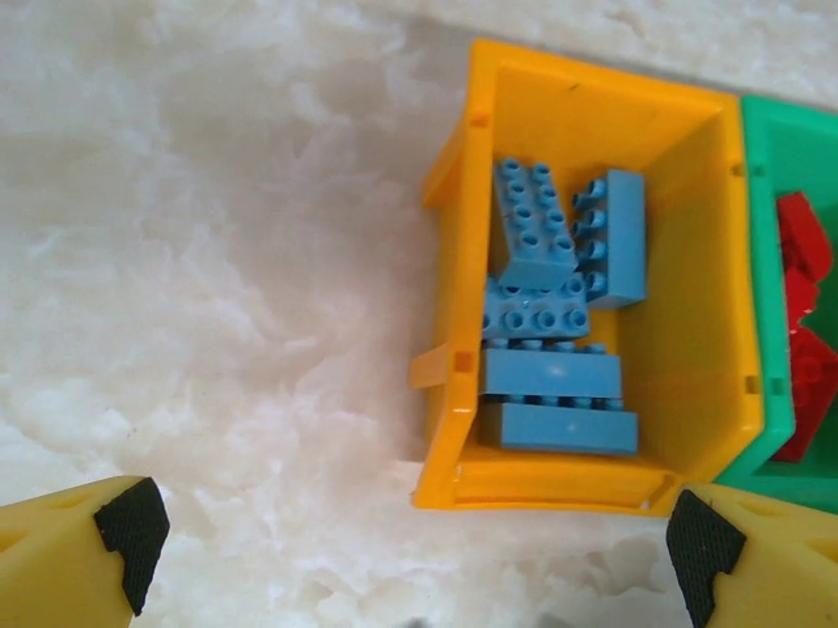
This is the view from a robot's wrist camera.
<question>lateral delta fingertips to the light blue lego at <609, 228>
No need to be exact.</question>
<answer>right: 0.09 m</answer>
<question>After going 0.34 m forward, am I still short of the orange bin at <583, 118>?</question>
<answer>nope</answer>
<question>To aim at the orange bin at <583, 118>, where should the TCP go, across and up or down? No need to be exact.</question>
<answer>right: 0.07 m, up: 0.05 m</answer>
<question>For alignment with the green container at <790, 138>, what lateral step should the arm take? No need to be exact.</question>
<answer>right: 0.17 m</answer>
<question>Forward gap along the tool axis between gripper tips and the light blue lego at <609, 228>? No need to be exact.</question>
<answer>0.17 m</answer>
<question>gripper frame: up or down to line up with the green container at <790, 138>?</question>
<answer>up</answer>
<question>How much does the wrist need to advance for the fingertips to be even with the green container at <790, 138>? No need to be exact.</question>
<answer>0.17 m</answer>
